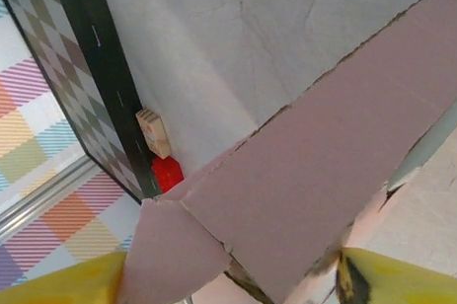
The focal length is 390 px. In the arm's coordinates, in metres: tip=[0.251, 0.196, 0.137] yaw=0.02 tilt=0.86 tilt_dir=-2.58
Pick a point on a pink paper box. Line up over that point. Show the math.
Pink paper box: at (267, 205)
Where the gripper would land: (235, 269)
Gap right in the image ≈ -0.002 m
Gap up in the image ≈ 0.012 m
Image right, in the arm's axes = (cos(yaw), sin(yaw)) = (cos(0.02), sin(0.02)) = (1.000, 0.020)
Image up, in the arm's axes = (-sin(yaw), cos(yaw)) = (-0.020, 1.000)
Move = gap right × image right + gap up × image up = -0.002 × (1.000, 0.020) + 0.012 × (-0.020, 1.000) = (-0.002, 0.012) m
Goal = tip + move = (0.251, 0.196) + (-0.002, 0.012) = (0.249, 0.208) m
Distance to move = √((-0.002)² + 0.012²) = 0.012 m
Lined up before the move (within 0.02 m)? 0.012 < 0.02, so yes
